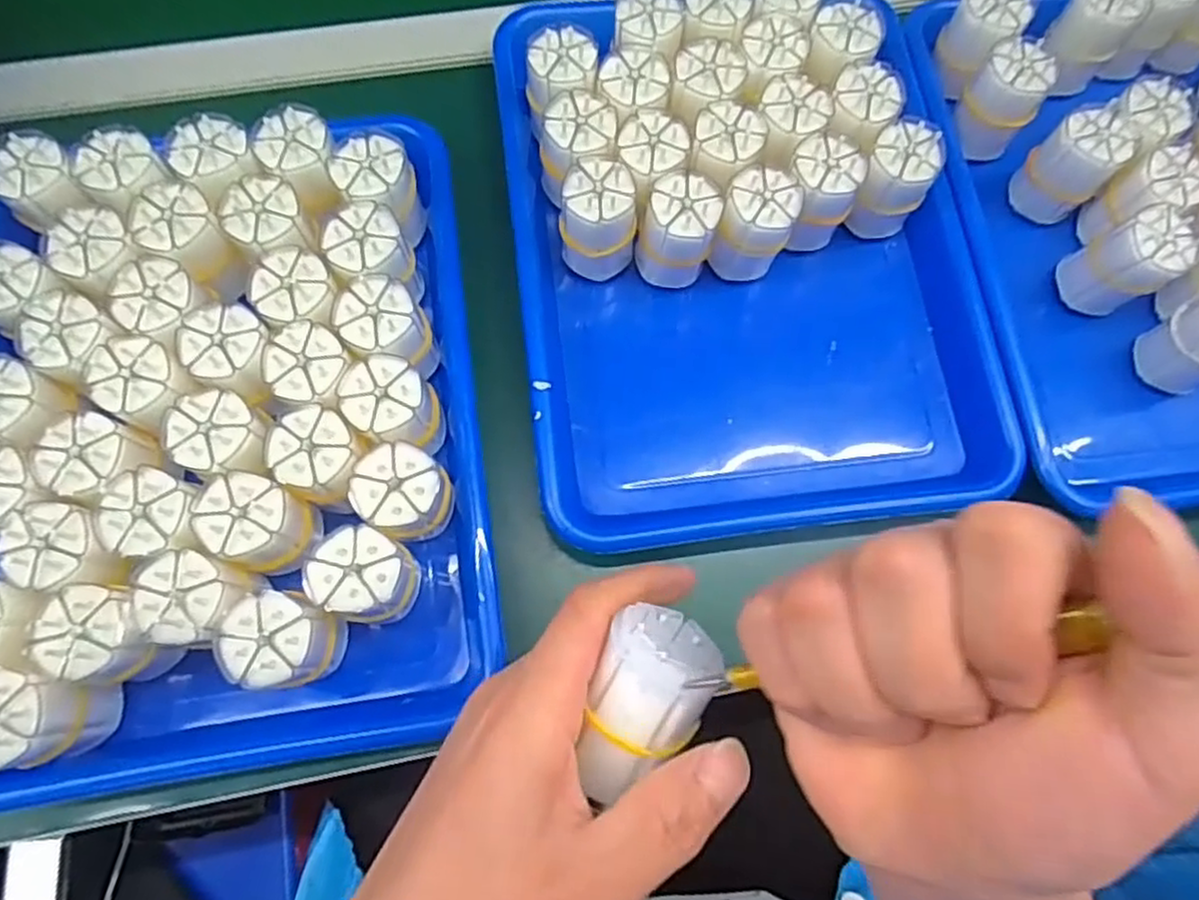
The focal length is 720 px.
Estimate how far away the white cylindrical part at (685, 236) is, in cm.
38.8
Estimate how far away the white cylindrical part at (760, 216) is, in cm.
38.8
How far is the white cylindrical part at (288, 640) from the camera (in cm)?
32.2
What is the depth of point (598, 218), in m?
0.367
